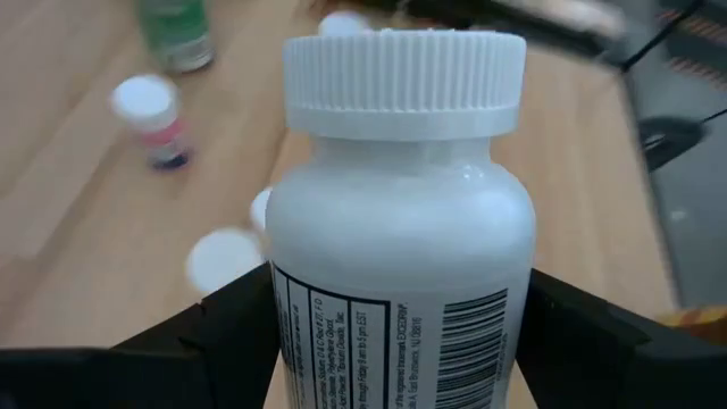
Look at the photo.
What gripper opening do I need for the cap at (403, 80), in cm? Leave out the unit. 1.8
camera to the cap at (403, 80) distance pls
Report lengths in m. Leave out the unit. 0.061
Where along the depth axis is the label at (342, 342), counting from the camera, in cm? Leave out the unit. 7.2
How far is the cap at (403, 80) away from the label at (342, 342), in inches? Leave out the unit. 2.0
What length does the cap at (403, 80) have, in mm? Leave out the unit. 47
